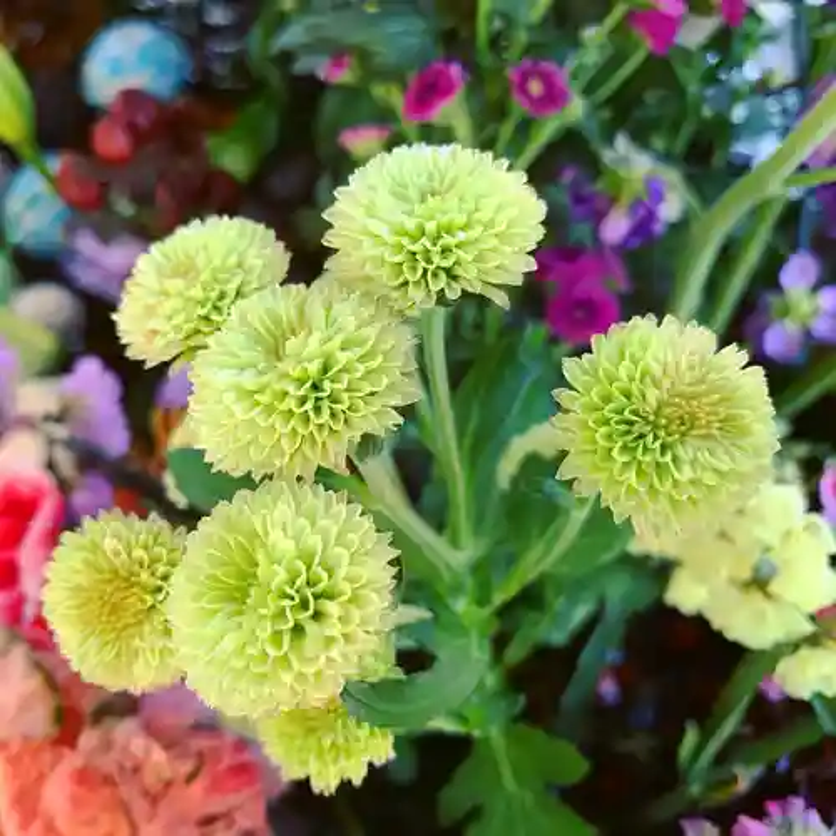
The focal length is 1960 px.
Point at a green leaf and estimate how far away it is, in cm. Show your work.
Pixel: (422, 688)
Edges: (355, 716), (489, 657)
Span in pixels = sqrt((489 - 355)**2 + (716 - 657)**2) = 146 px
Physical span ~ 2.8 cm
Distance from the camera = focal length * physical span / span in pixels = 1960 * 2.8 / 146 = 37.6 cm
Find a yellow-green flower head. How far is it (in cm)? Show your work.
Pixel: (281, 599)
Edges: (208, 703), (350, 502)
Span in pixels = sqrt((350 - 208)**2 + (703 - 502)**2) = 246 px
Physical span ~ 4.1 cm
Distance from the camera = focal length * physical span / span in pixels = 1960 * 4.1 / 246 = 32.7 cm
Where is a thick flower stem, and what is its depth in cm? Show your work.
Pixel: (447, 427)
Edges: (430, 310), (465, 550)
Span in pixels = sqrt((465 - 430)**2 + (550 - 310)**2) = 243 px
Physical span ~ 4.6 cm
Distance from the camera = focal length * physical span / span in pixels = 1960 * 4.6 / 243 = 37.1 cm
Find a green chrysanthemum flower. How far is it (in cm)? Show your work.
Pixel: (300, 382)
Edges: (188, 427), (412, 335)
Span in pixels = sqrt((412 - 188)**2 + (427 - 335)**2) = 242 px
Physical span ~ 4.1 cm
Distance from the camera = focal length * physical span / span in pixels = 1960 * 4.1 / 242 = 33.2 cm
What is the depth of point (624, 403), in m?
0.331
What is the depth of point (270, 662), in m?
0.322
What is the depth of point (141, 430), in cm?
52.3
